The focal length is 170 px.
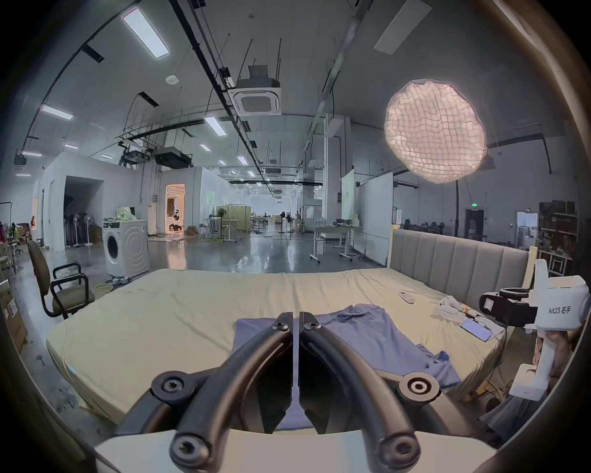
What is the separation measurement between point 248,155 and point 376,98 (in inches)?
233.62

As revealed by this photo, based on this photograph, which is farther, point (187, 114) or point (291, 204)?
point (291, 204)

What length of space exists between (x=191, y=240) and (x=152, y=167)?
3.908 m

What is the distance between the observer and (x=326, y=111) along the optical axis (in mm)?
5638

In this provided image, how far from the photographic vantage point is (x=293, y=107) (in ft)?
18.160

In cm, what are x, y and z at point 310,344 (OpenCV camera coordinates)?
(0.8, 5.4, 7.8)

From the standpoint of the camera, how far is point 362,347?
1.635 feet

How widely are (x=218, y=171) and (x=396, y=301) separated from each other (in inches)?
338.87

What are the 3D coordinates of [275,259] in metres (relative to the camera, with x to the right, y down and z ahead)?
(-0.444, 0.484, 3.747)

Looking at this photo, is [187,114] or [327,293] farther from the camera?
[187,114]

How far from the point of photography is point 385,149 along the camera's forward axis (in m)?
7.119

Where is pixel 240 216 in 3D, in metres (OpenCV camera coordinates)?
(-2.318, -0.880, 7.087)

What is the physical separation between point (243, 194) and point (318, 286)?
7307mm

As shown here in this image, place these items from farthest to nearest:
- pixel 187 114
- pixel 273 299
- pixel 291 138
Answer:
pixel 291 138 > pixel 187 114 > pixel 273 299

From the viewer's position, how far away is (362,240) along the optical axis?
410.5 cm

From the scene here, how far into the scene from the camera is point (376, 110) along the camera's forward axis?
5.047 metres

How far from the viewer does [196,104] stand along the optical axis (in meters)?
4.307

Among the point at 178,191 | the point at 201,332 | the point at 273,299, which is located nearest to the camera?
the point at 201,332

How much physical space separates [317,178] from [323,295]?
770.7cm

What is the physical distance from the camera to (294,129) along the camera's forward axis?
6976mm

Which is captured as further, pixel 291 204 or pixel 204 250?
pixel 291 204

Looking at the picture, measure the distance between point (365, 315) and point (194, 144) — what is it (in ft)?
28.359

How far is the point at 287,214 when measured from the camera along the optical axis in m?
7.572
